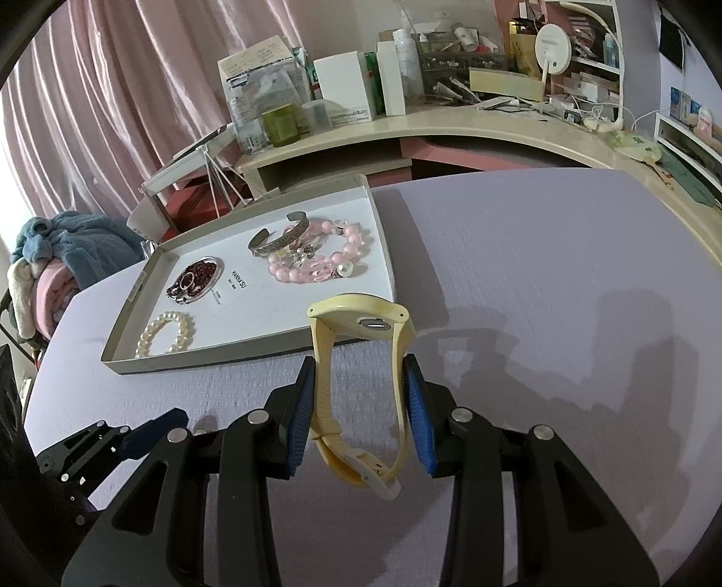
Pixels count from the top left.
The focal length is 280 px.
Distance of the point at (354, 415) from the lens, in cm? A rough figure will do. About 15 cm
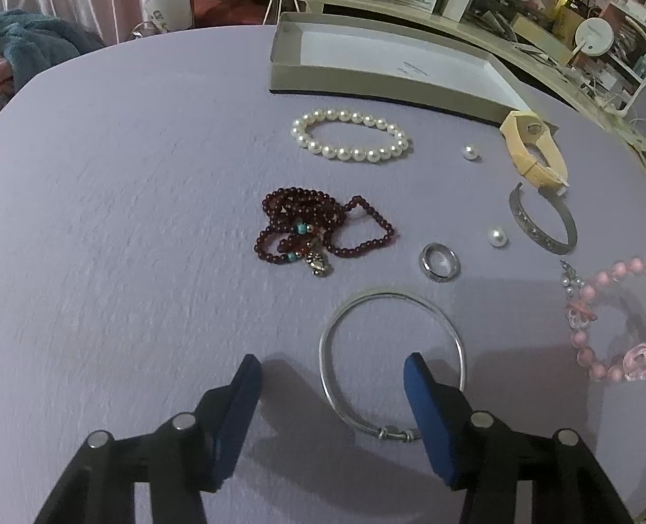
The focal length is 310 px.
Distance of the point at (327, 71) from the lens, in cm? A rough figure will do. About 21 cm
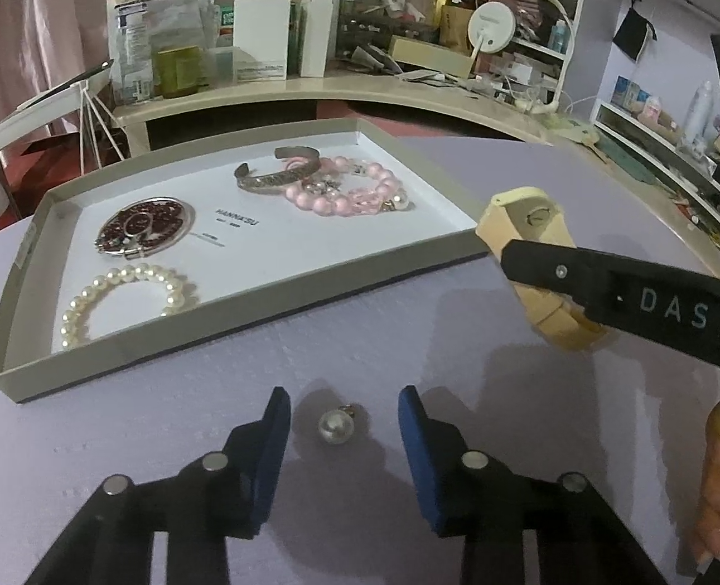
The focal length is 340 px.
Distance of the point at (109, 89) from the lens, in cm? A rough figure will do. About 40 cm
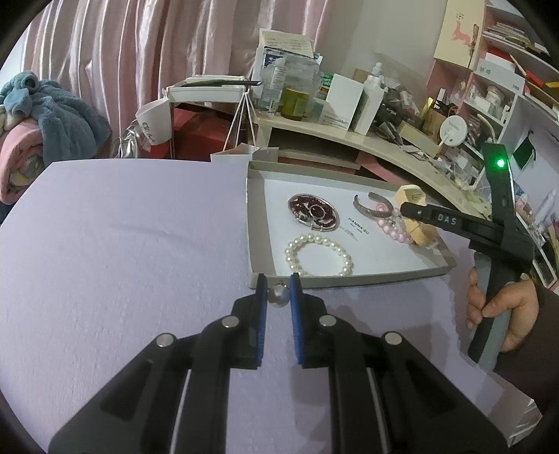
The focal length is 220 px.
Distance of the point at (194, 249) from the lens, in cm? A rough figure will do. About 20 cm
